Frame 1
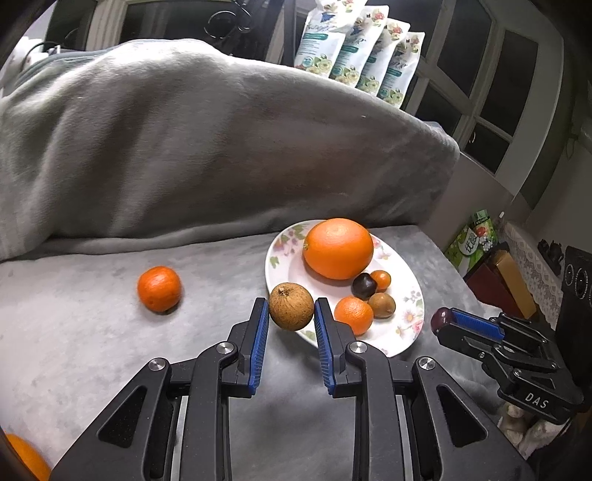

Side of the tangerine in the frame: left.
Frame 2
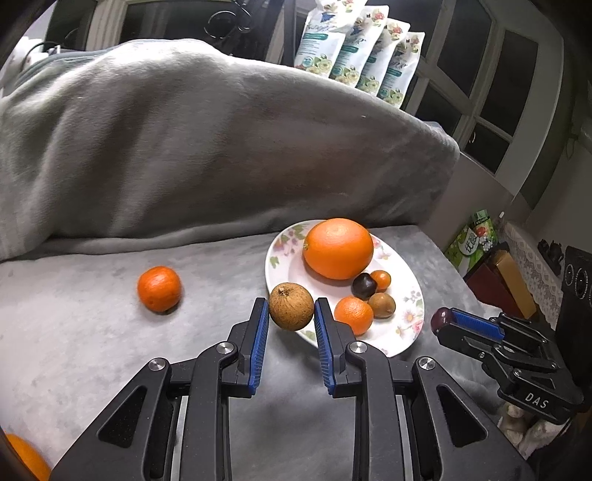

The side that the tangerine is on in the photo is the left.
